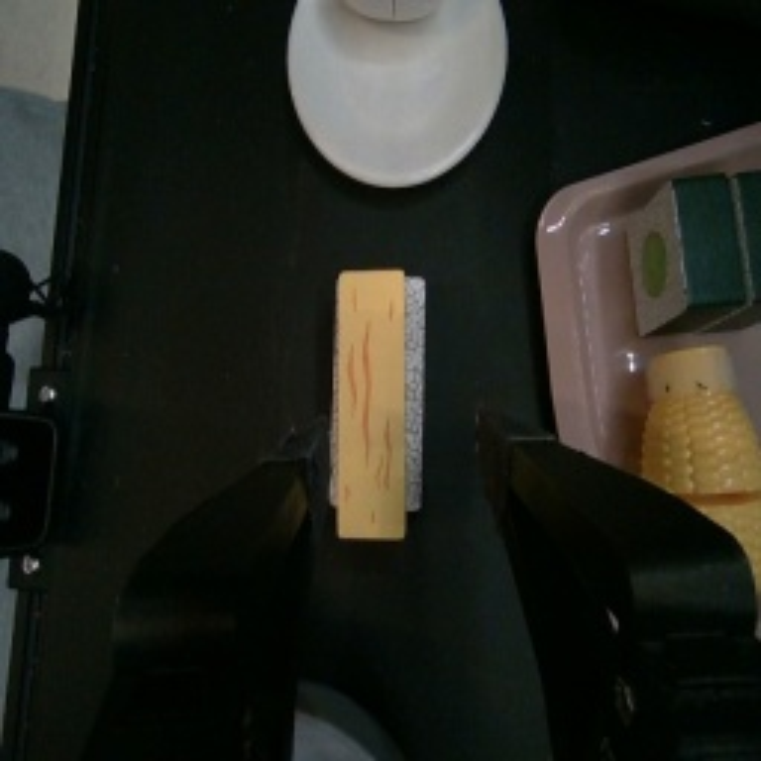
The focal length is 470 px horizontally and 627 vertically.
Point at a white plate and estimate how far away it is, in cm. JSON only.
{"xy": [396, 75], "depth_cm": 22.2}
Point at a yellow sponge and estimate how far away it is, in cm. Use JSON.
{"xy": [381, 402], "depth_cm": 18.5}
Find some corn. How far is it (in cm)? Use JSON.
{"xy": [708, 447], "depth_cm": 15.9}
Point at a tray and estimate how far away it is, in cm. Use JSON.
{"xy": [584, 227], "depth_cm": 19.9}
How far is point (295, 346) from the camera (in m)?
0.219
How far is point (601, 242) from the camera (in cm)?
20.1
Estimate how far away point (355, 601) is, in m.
0.204
